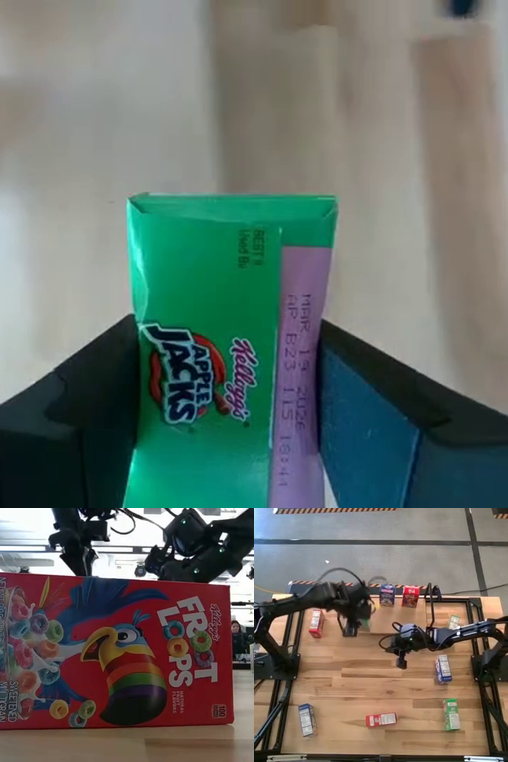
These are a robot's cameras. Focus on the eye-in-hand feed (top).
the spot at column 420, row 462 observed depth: 6.5cm
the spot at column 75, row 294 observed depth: 25.9cm
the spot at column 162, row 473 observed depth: 8.8cm
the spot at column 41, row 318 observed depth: 26.0cm
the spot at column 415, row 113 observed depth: 28.6cm
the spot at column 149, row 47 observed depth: 25.3cm
